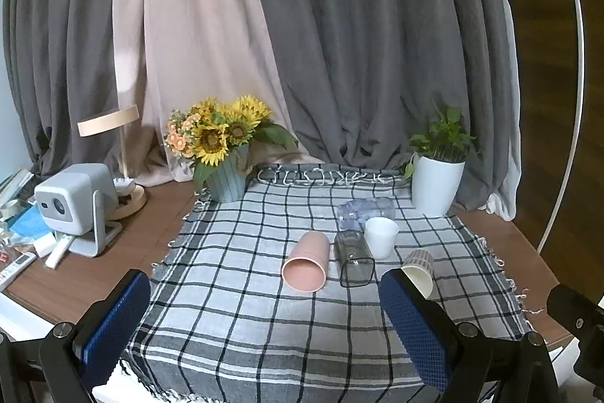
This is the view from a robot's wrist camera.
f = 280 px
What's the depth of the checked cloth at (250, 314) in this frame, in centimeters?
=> 41.6 centimeters
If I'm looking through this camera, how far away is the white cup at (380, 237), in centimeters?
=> 48.4 centimeters
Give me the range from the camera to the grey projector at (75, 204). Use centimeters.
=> 48.2 centimeters
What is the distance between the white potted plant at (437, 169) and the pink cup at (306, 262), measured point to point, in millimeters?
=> 387 millimeters
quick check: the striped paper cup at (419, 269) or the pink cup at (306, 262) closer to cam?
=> the striped paper cup
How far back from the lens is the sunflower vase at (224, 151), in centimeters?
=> 59.4 centimeters
